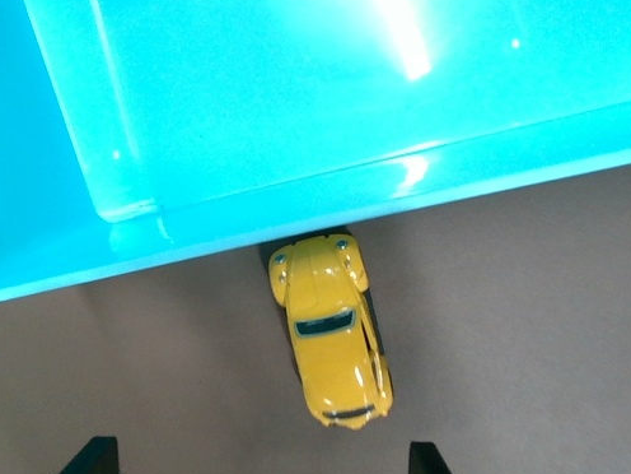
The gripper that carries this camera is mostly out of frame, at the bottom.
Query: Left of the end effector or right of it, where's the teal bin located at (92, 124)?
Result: left
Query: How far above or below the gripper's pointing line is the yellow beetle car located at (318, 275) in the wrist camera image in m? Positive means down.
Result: -0.059
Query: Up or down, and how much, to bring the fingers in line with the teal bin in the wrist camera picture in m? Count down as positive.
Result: -0.134
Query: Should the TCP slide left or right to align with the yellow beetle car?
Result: right
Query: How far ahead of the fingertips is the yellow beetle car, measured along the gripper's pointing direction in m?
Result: 0.076
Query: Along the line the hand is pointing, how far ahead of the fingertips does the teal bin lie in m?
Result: 0.098
